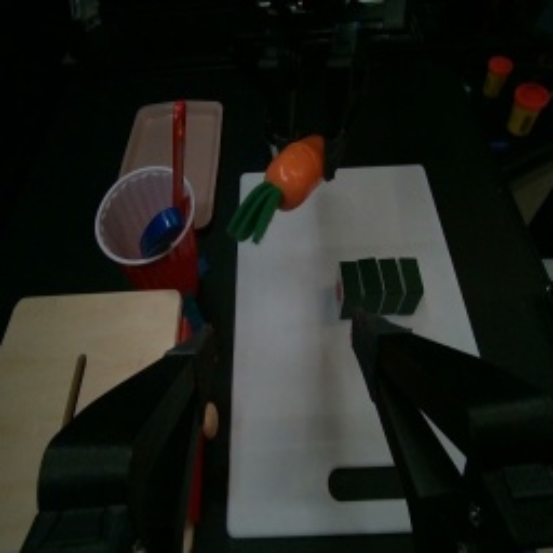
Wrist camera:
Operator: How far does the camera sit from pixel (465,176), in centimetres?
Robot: 49.5 cm.
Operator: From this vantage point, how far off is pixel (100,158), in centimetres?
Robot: 53.9 cm.
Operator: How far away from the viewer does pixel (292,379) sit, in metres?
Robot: 0.365 m.
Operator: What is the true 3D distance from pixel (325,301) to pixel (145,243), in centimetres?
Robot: 20.7 cm.
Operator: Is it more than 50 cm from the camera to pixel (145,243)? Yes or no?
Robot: No.
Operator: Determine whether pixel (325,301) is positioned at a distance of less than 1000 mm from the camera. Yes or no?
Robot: Yes.
